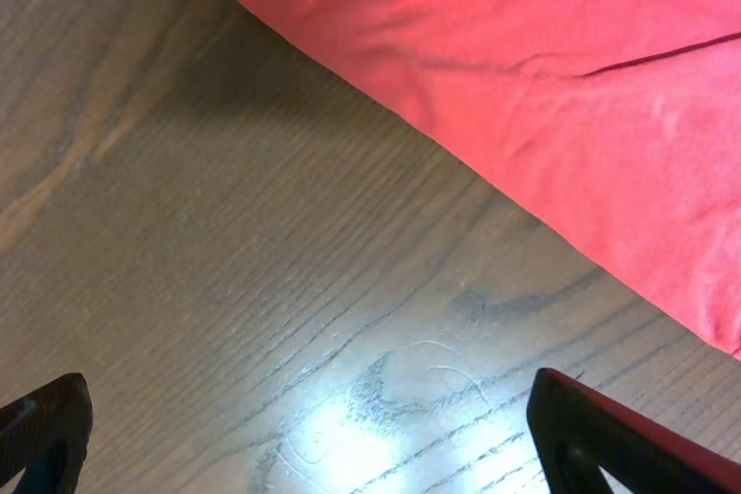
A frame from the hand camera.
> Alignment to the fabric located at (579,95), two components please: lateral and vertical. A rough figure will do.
The move is 13 cm to the right and 5 cm up.
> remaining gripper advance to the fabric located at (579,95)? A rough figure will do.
The fabric located at (579,95): 15 cm.
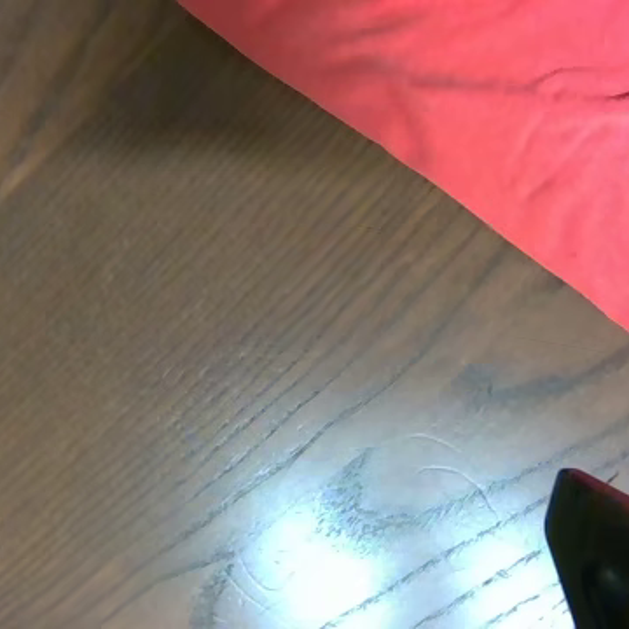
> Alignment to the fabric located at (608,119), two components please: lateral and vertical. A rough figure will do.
The move is 13 cm to the right and 5 cm up.
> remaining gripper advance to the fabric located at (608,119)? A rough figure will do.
The fabric located at (608,119): 15 cm.
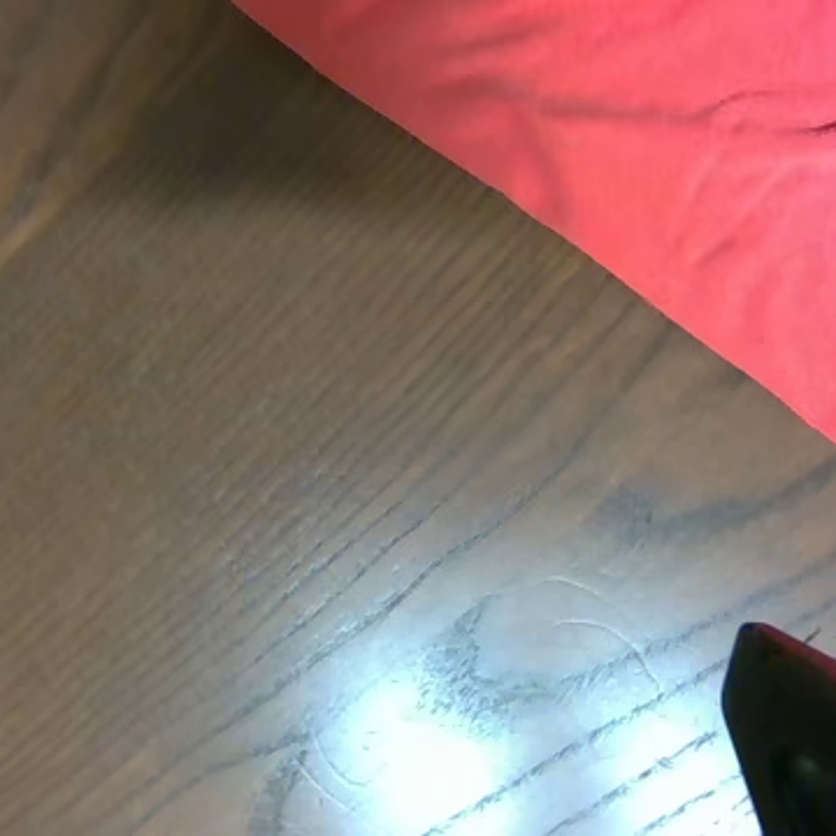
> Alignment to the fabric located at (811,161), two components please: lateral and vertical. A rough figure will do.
The move is 13 cm to the right and 5 cm up.
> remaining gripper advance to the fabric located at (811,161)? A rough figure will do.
The fabric located at (811,161): 15 cm.
